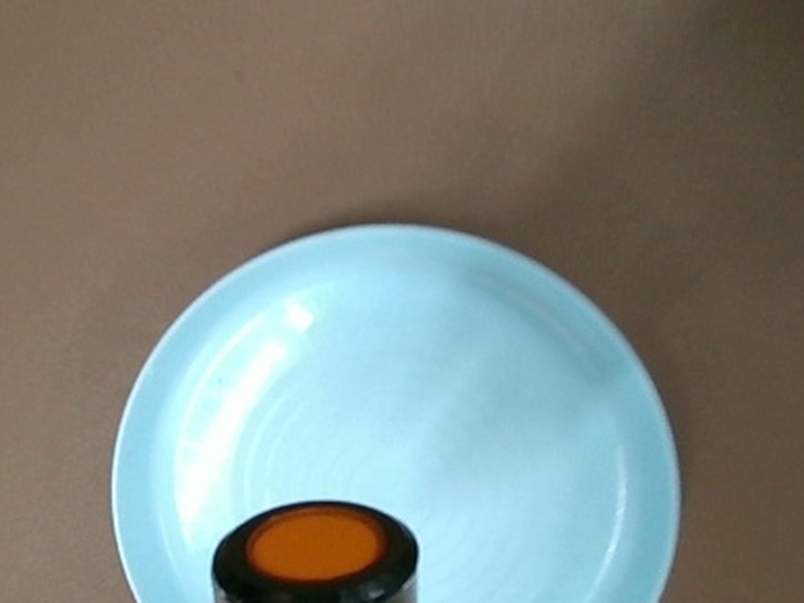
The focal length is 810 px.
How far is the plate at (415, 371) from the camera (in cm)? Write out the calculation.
Real span ≈ 18.3 cm
Edge pixels: (129, 400), (678, 511)
Span in the image = √((678 − 129)² + (511 − 400)²) = 560 px
Distance from the camera = focal length × real span ÷ span in the image = 810 × 18.3 ÷ 560 = 26.5 cm
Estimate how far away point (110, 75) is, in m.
0.261
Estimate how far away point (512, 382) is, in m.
0.263
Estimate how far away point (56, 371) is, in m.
0.282
